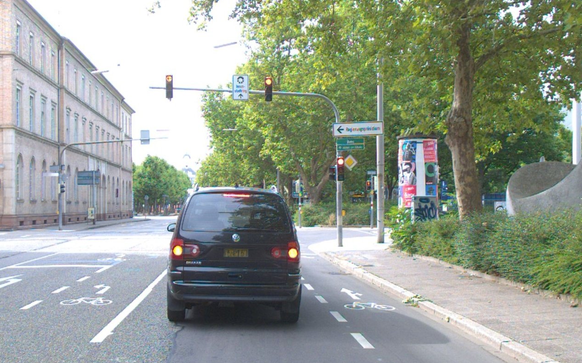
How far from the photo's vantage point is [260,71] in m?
49.0

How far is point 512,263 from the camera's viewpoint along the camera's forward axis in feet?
42.8

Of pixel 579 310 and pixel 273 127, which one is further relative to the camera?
pixel 273 127

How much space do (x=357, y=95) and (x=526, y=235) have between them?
3772 centimetres

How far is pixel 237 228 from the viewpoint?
9063 mm

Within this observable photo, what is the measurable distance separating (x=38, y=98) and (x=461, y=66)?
38662 mm

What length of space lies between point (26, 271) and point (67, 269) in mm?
907

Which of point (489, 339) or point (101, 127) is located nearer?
point (489, 339)

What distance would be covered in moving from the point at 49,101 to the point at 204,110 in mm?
20132

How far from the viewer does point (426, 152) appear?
95.3ft

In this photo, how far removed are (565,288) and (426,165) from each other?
18.0 m

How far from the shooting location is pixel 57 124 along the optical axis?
55755 millimetres

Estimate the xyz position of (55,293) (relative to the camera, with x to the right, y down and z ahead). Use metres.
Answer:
(-3.99, 1.80, 12.38)

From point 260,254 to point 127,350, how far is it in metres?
2.10

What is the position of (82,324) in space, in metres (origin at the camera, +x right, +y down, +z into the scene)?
(-2.64, 1.72, 9.26)

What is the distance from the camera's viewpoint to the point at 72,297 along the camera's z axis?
11.8 meters

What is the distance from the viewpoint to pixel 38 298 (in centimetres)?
1169

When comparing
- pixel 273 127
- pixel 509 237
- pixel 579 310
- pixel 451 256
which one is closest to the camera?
pixel 579 310

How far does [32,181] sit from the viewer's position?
4915 cm

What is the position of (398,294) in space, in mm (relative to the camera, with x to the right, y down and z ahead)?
(1945, 1954, 13554)

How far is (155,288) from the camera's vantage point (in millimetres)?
13458

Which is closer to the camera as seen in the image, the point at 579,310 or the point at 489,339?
the point at 489,339

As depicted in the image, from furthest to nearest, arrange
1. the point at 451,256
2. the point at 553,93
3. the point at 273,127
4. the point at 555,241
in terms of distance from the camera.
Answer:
the point at 273,127, the point at 553,93, the point at 451,256, the point at 555,241
